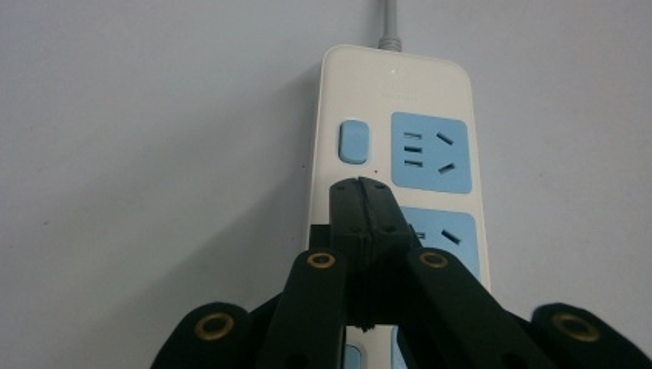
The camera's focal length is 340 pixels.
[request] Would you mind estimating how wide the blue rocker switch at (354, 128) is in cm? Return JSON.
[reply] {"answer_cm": 1.2}
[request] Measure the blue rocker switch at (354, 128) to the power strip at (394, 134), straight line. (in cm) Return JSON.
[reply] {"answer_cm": 1.8}
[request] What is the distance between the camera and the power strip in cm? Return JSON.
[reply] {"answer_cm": 14.3}
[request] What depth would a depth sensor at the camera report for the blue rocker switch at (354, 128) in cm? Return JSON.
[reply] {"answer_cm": 13.8}
